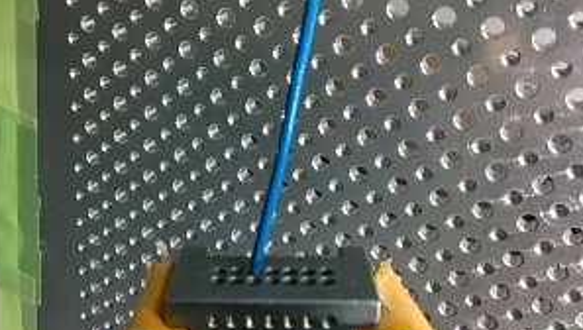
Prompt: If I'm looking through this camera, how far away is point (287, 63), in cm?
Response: 28.8 centimetres.

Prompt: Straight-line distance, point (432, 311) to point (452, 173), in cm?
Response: 8.0 centimetres.

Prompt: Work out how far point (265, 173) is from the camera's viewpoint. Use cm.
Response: 31.6 centimetres.

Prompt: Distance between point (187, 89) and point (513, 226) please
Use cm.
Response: 17.7 centimetres.

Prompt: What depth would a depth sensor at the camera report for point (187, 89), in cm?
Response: 31.6 centimetres.

